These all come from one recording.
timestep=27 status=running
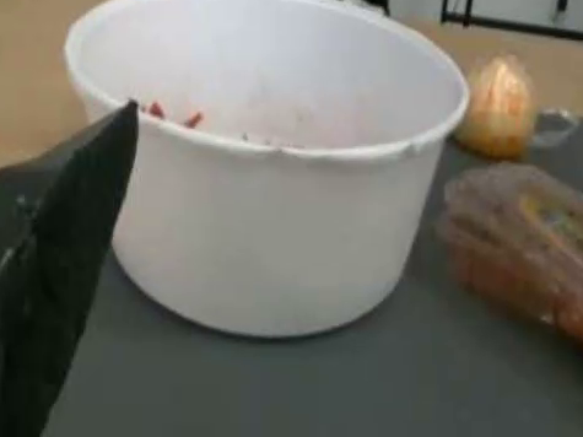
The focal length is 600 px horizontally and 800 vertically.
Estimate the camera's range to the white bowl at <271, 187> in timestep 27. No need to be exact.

264 mm

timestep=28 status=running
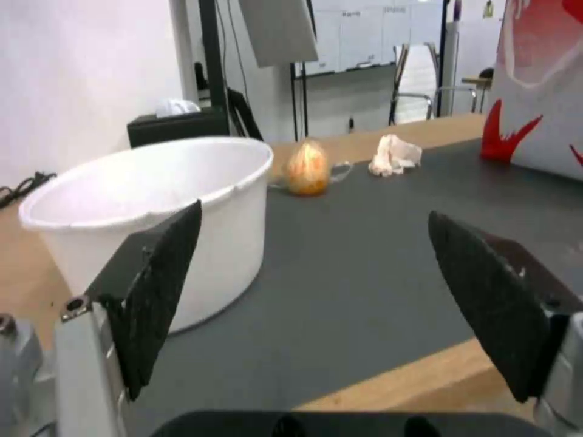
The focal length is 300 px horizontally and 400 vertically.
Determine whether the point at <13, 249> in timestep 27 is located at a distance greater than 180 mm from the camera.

nope

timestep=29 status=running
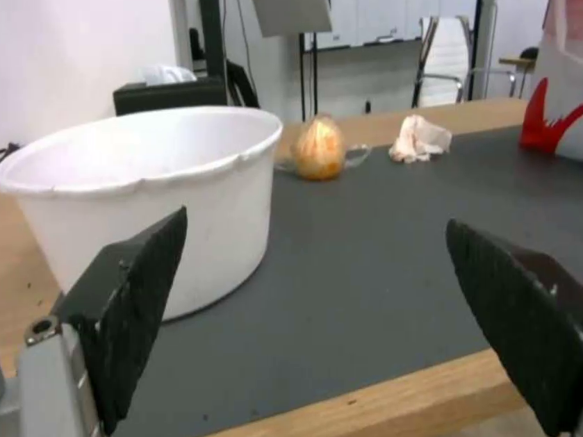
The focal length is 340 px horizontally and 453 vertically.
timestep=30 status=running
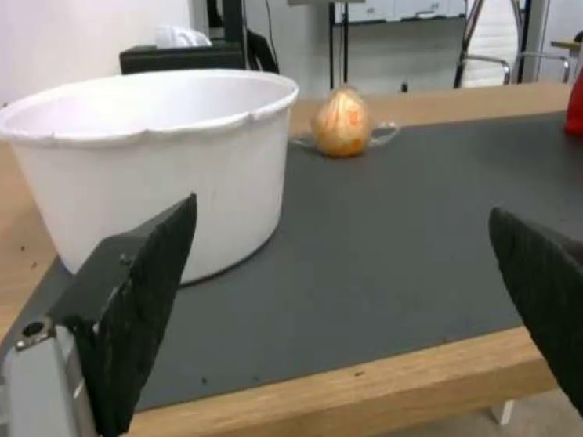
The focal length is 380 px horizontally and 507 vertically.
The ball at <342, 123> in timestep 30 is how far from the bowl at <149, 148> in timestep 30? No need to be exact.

294 mm

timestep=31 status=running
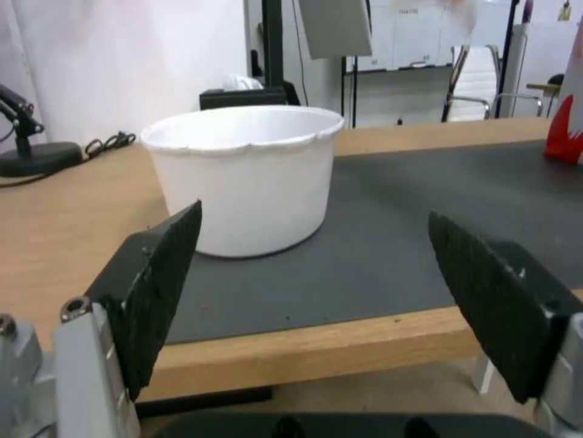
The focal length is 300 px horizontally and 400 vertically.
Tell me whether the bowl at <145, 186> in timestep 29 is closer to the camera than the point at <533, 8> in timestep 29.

yep

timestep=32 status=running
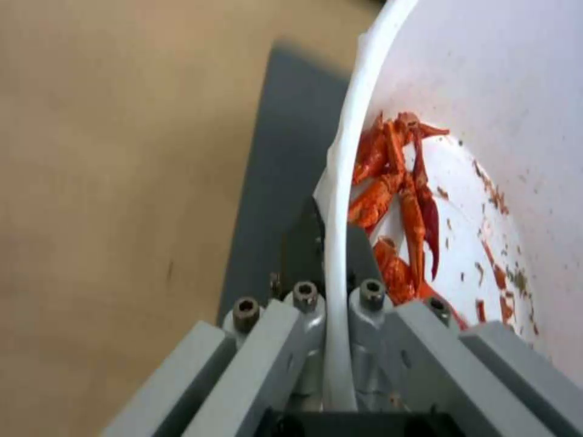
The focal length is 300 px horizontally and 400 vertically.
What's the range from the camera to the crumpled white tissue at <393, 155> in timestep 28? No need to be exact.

556 mm

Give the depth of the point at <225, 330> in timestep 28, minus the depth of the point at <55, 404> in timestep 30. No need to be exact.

189 mm

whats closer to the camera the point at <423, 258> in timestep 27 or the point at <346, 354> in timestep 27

the point at <346, 354> in timestep 27

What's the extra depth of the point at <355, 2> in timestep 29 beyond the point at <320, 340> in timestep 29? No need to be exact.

2549 mm

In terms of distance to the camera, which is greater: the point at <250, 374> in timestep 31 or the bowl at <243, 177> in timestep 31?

the bowl at <243, 177> in timestep 31

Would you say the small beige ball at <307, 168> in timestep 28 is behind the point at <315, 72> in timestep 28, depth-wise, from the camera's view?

nope

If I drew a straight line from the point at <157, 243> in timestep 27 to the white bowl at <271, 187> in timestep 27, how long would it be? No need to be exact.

70 mm

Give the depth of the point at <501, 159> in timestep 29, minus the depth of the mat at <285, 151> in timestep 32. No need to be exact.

273 mm

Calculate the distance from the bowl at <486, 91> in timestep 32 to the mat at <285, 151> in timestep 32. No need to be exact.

146 mm

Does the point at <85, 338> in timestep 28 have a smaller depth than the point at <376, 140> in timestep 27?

yep

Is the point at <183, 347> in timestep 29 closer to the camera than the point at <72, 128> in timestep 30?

yep

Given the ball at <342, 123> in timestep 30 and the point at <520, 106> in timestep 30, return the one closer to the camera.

the ball at <342, 123> in timestep 30

